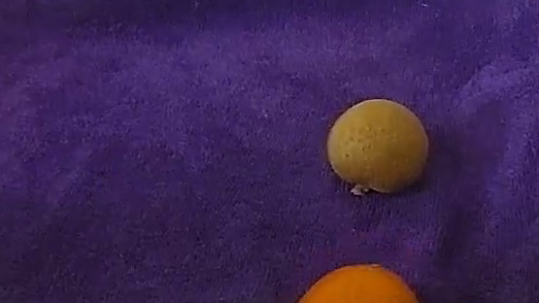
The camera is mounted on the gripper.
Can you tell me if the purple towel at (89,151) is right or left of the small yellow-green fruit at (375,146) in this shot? left
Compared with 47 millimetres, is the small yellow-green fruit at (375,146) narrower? yes
